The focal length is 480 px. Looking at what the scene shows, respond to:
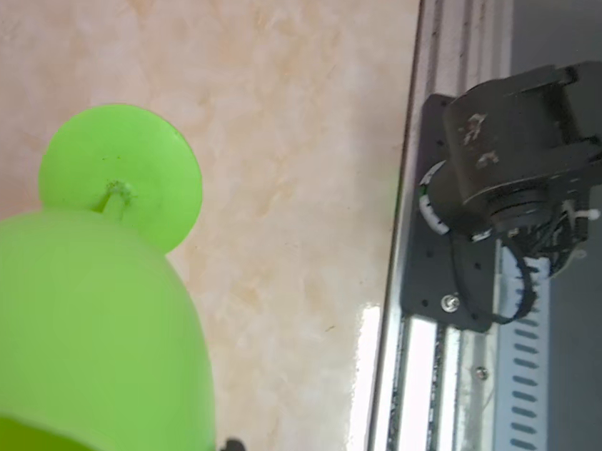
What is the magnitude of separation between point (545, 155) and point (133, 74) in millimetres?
346

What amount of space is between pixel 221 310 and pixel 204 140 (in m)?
0.15

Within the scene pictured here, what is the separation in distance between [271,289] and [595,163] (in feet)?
0.77

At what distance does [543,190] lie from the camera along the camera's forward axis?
1.090 feet

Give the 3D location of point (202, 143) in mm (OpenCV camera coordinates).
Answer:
(-95, -72, 436)

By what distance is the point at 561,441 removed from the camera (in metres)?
0.42

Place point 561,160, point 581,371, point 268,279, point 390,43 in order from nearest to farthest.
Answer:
point 561,160 → point 268,279 → point 581,371 → point 390,43

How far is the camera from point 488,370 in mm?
426

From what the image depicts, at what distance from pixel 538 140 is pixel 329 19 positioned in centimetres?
25.8

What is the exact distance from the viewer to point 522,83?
329mm

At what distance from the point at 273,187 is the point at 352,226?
76 mm

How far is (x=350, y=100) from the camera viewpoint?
47.6 cm

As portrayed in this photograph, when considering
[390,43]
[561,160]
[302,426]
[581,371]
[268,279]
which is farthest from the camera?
[390,43]

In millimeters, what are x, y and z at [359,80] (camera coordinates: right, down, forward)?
(53, -135, 484)

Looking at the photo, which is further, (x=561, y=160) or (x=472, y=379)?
(x=472, y=379)

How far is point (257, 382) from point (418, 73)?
315 mm

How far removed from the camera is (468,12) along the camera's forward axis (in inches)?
20.80

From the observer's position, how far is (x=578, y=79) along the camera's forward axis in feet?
1.04

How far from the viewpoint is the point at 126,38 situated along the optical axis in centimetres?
45.1

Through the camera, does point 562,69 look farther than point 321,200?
No

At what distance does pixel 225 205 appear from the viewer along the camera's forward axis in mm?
424

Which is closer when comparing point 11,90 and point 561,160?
point 561,160

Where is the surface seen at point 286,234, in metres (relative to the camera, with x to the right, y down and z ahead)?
(-0.017, 0.007, 0.428)
